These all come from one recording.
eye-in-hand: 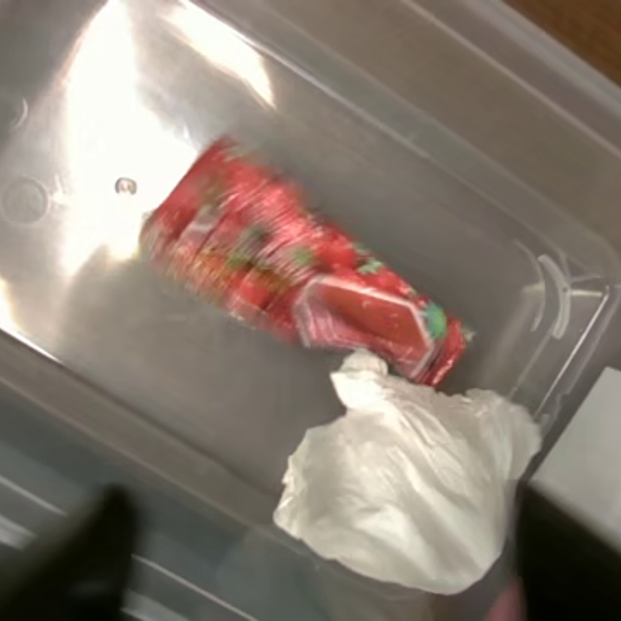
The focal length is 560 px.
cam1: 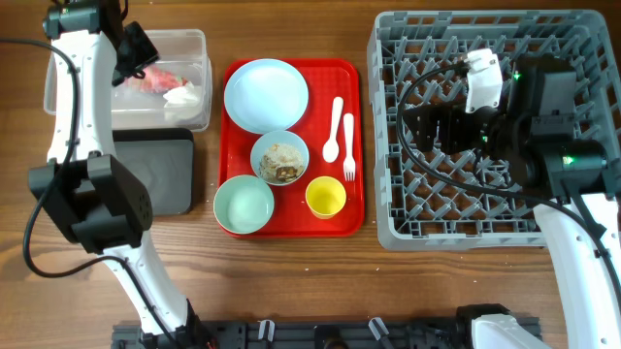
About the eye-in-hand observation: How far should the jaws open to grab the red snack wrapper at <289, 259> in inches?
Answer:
It's about 2.0 inches across.
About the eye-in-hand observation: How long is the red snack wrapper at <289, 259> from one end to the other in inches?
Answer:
Best guess, 5.4 inches.
